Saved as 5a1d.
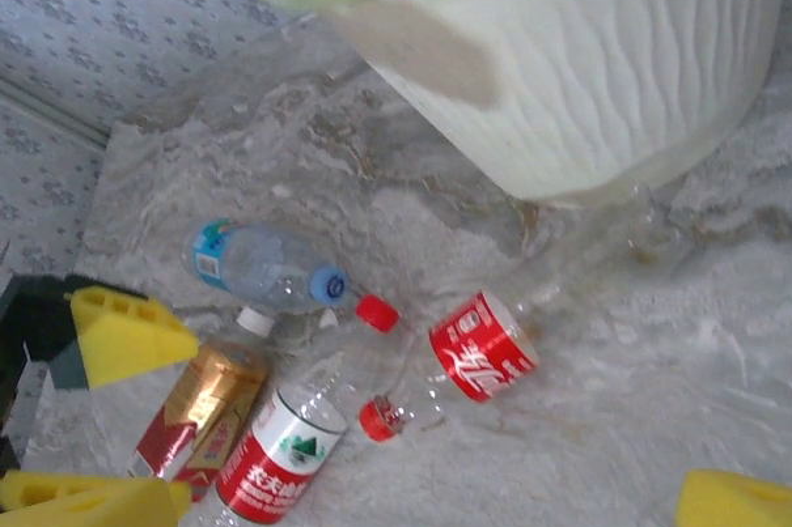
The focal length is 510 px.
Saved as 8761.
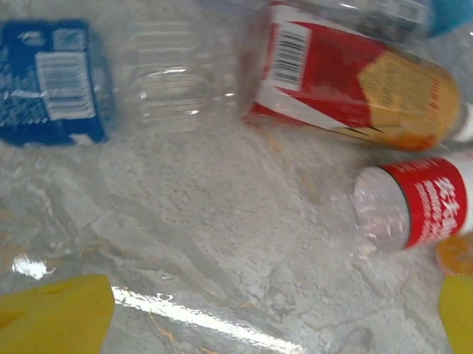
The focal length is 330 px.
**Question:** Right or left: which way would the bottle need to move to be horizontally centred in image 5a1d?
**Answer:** Right.

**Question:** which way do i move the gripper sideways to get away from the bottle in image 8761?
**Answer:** Left.

